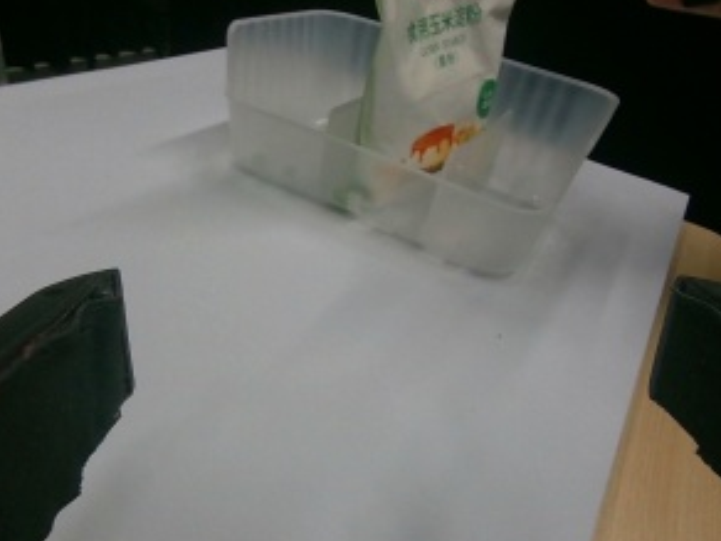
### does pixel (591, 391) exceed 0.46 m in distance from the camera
no

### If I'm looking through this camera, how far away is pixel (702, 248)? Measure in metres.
0.433 m

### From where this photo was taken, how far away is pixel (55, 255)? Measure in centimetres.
26.9 cm

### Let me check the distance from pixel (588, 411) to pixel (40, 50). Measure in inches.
94.2 in

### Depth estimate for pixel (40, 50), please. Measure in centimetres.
201.1 cm

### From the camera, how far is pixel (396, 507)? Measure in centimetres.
19.2 cm

